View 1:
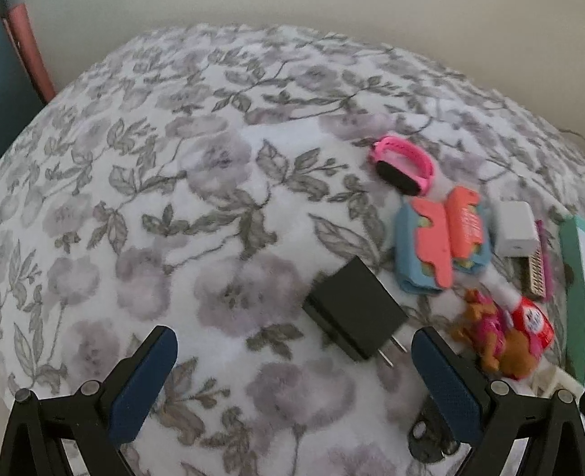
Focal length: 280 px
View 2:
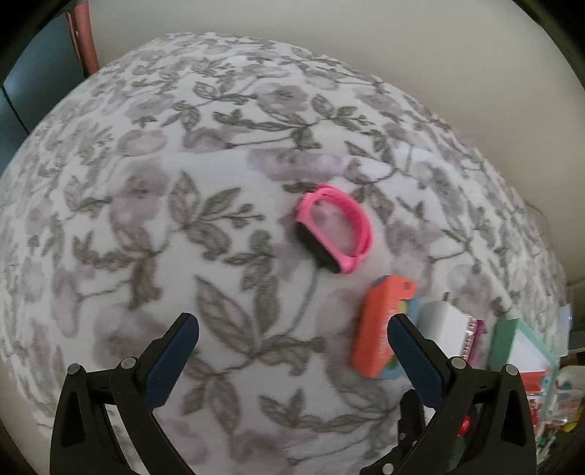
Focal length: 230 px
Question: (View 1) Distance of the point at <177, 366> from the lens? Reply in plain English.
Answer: The point at <177, 366> appears at a camera distance of 14.2cm.

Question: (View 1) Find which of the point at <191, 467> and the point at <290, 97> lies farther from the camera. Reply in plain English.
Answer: Of the point at <191, 467> and the point at <290, 97>, the more distant from the viewpoint is the point at <290, 97>.

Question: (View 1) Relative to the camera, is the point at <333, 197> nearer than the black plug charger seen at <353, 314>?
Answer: No.

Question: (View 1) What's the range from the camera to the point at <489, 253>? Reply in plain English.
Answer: Looking through the camera, the point at <489, 253> is about 16.7cm away.

